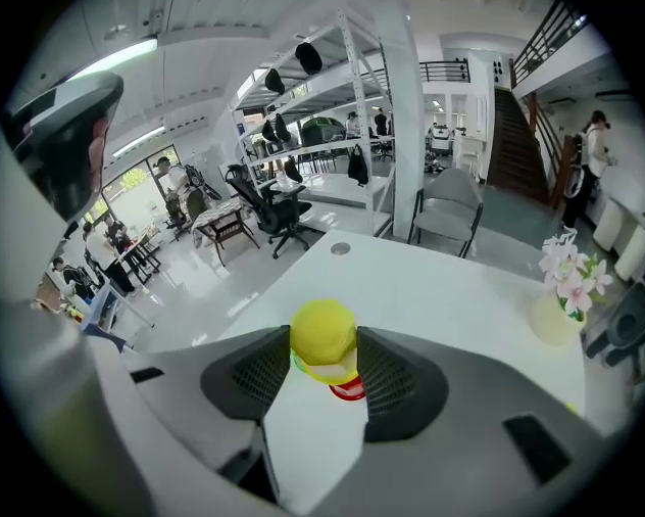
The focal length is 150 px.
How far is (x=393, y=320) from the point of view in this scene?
26.2 cm

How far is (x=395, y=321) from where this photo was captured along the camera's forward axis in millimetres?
259

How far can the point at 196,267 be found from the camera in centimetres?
214.6

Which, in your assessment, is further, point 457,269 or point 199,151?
point 199,151

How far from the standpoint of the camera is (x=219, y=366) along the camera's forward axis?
0.165 feet

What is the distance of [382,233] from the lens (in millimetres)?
1588

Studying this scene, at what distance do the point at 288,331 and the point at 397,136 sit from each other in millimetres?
1522

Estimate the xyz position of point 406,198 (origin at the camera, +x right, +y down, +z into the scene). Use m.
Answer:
(0.793, -0.561, 1.290)

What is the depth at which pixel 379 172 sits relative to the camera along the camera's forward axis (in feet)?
10.321

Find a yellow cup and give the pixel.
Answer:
(324, 328)

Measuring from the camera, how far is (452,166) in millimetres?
2723

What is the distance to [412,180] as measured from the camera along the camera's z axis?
1143 millimetres

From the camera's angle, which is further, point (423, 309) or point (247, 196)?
point (247, 196)

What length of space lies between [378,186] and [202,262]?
108.93 inches

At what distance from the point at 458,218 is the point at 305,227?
5.719 feet

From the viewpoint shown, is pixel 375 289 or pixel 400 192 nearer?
pixel 375 289

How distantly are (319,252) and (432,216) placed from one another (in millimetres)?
1117

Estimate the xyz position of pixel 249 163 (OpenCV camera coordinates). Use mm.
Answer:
(-1097, -1406, 1967)
